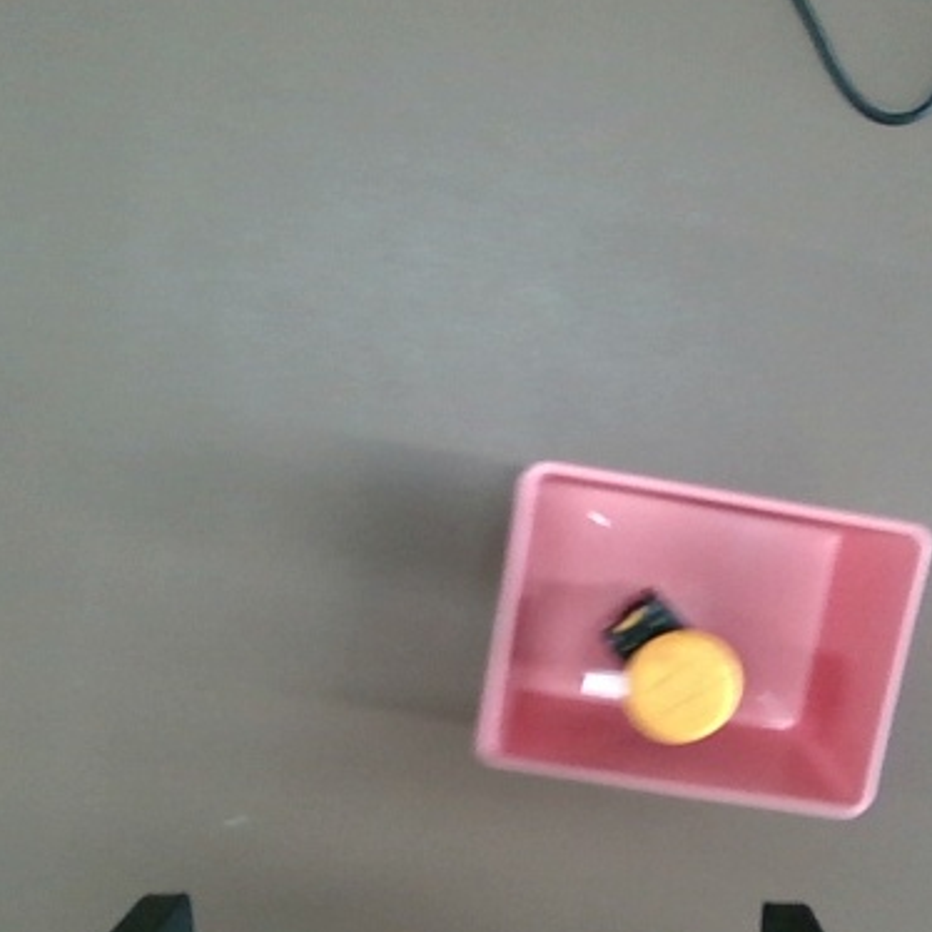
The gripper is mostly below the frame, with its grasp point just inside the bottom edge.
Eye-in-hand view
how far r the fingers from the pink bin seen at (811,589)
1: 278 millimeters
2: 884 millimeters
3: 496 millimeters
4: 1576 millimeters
1
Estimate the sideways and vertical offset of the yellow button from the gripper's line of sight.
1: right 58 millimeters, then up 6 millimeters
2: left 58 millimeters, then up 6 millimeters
1
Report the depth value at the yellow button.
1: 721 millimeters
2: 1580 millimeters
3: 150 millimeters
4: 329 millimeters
4
